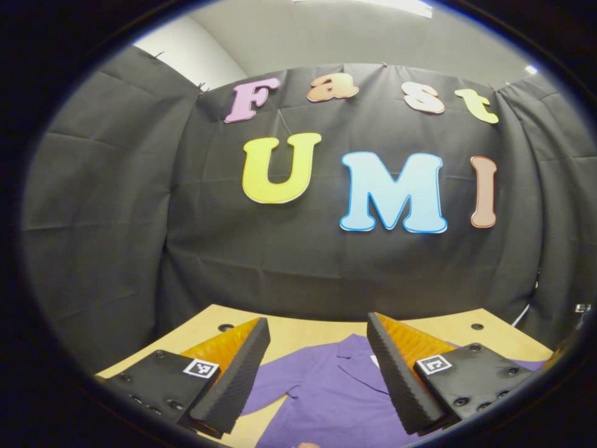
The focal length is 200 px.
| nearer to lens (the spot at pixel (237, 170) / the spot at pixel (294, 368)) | spot at pixel (294, 368) |
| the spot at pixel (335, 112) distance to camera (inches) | 32 |
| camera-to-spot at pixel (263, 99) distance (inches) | 39 |
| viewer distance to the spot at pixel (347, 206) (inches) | 28 |
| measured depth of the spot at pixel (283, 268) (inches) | 30 |
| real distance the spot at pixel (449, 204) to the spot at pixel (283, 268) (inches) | 28 |
